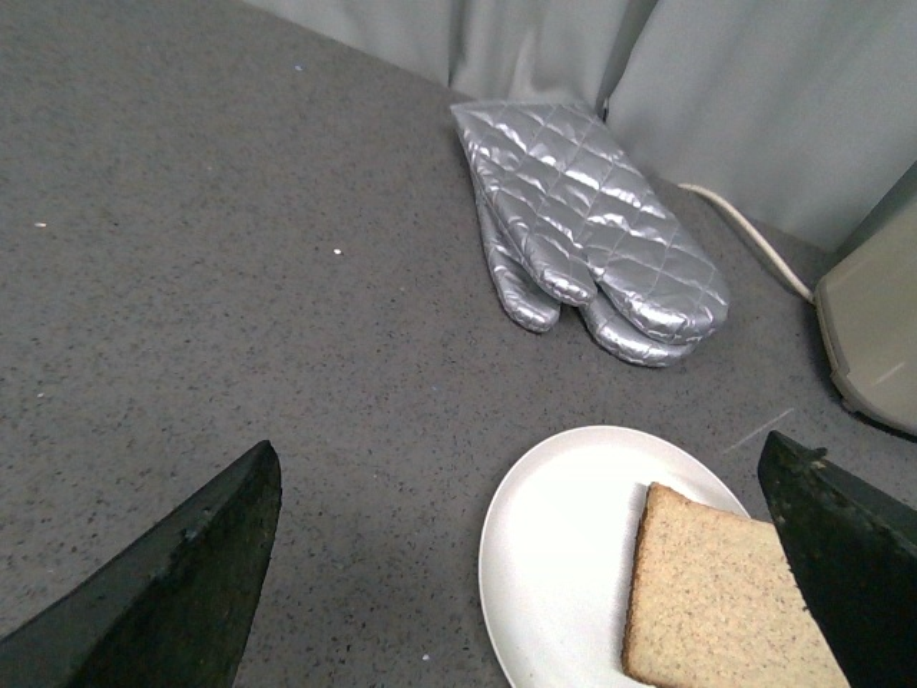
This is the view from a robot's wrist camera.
Which side of the gripper, from the camera's view, would an incorrect description put the bread @ <718, 617> on, right or left? Left.
Gust hitting the bread @ <718, 617> on its outward-facing side: would it move left or right in the photo? Left.
